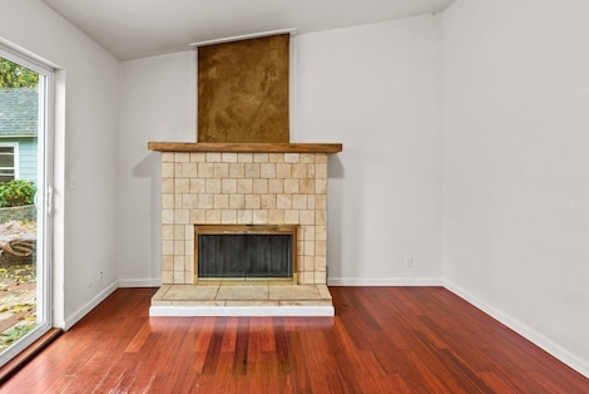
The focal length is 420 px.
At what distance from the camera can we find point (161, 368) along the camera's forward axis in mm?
2745

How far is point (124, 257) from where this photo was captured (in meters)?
4.57

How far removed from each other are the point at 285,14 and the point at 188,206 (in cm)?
207

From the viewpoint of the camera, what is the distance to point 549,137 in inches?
116

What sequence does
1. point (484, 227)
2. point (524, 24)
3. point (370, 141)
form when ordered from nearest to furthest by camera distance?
point (524, 24), point (484, 227), point (370, 141)

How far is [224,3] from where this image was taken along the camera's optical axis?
332 centimetres

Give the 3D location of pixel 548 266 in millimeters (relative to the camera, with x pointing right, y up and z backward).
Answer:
(1786, -484, -3032)

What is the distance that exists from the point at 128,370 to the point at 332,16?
3512mm

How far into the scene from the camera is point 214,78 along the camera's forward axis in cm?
438

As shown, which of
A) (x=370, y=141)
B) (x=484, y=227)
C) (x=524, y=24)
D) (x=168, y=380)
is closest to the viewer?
(x=168, y=380)

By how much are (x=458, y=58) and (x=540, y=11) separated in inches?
48.8

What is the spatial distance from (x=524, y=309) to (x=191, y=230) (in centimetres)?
298

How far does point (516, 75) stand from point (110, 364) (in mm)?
3617

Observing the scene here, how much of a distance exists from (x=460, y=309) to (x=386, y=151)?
5.71ft

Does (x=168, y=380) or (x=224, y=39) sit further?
(x=224, y=39)

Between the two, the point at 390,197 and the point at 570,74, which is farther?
the point at 390,197

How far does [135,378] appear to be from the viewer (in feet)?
8.56

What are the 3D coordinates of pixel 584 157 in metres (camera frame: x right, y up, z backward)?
(1.82, 0.25, -2.67)

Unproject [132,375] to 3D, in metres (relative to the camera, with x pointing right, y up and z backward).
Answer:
(-1.00, -1.09, -2.64)

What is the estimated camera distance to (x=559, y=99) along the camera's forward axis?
9.36ft

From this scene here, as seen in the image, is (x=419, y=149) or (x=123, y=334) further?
(x=419, y=149)

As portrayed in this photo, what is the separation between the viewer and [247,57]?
437 centimetres

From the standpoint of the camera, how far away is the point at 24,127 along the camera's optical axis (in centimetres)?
292
